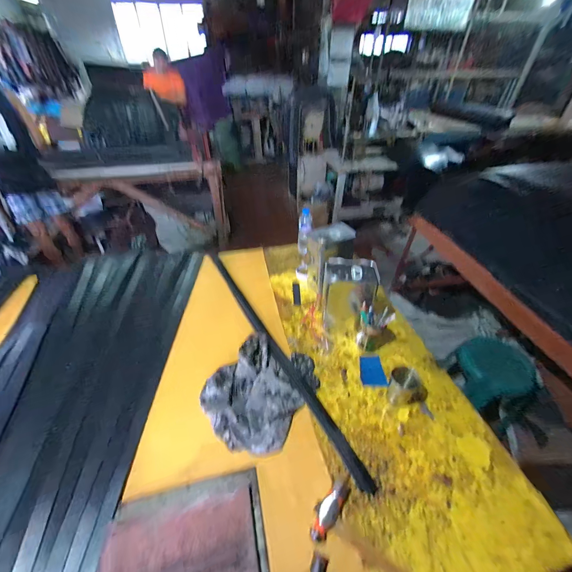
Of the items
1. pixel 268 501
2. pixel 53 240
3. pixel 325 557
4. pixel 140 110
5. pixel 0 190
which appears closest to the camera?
pixel 325 557

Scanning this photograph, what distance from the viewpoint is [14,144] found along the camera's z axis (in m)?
1.653

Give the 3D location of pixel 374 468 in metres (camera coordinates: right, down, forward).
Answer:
(0.201, 0.416, 0.617)

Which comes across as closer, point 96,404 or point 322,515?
point 322,515

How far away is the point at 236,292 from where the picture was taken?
1053mm

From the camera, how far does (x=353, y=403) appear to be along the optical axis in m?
0.730

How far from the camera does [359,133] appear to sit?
213.3cm

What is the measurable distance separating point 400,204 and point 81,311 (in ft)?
7.998

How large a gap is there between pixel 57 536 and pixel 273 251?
1.073 m

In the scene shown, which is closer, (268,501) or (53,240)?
(268,501)

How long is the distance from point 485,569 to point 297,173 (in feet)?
9.110

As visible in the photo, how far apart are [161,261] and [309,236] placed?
0.668m

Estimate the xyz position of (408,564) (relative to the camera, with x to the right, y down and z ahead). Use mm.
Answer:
(225, 513, 499)

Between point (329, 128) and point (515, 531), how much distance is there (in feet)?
9.103

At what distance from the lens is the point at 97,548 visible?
1.659 feet

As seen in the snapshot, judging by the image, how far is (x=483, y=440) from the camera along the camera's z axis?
2.138ft

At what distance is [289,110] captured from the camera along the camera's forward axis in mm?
2299

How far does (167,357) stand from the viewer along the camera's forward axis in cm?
84.9

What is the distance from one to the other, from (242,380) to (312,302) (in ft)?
1.316

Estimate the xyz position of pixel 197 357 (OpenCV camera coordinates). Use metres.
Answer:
(-0.276, 0.225, 0.850)

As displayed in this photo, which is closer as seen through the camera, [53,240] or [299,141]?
[53,240]

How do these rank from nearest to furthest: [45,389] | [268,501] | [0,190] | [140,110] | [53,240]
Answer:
[268,501] < [45,389] < [0,190] < [53,240] < [140,110]

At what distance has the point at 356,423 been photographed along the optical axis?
2.271 feet
